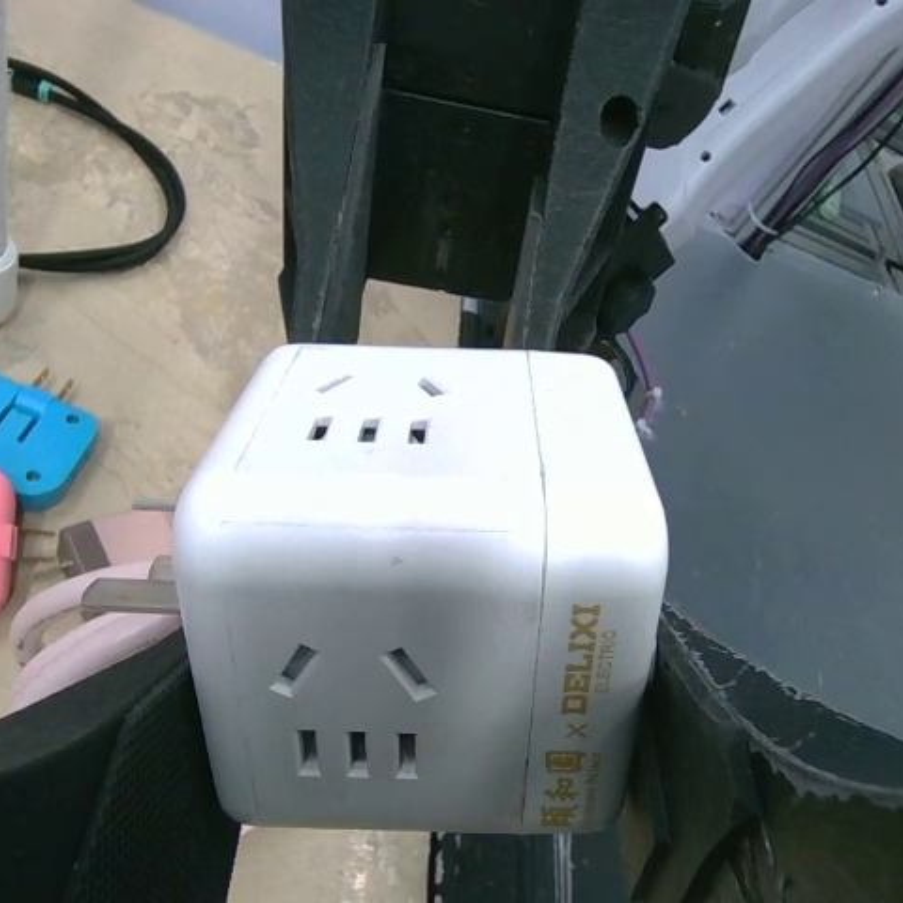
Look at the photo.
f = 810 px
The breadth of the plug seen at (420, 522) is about 0.056 m.
